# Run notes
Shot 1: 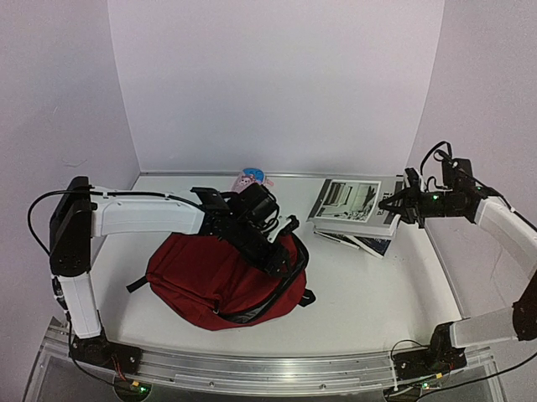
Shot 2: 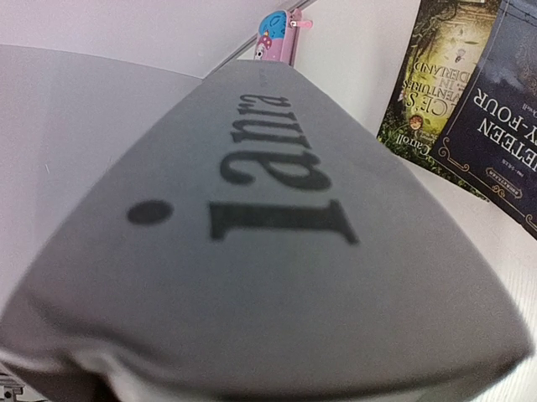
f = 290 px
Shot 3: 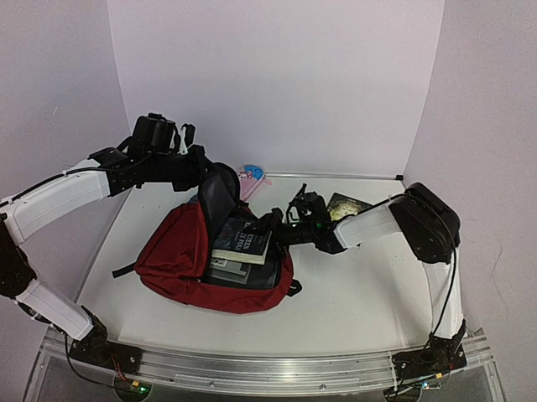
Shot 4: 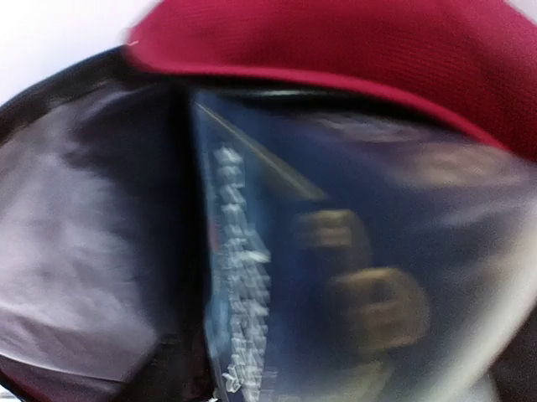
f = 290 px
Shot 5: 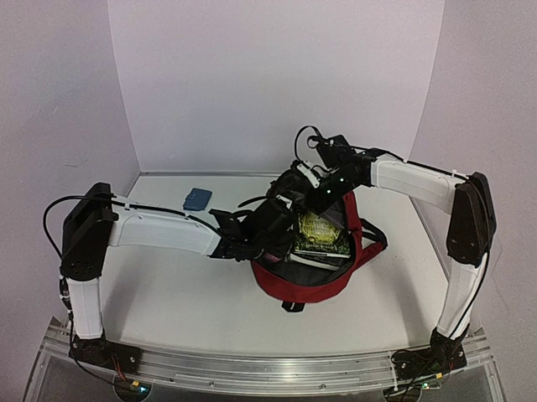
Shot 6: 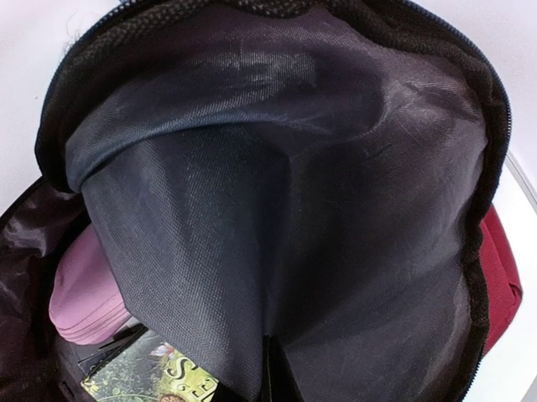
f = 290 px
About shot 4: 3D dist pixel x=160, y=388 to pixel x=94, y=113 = 13 cm
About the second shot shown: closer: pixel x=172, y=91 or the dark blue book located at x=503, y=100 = The dark blue book located at x=503, y=100
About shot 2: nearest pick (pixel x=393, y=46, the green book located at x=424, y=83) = The green book located at x=424, y=83
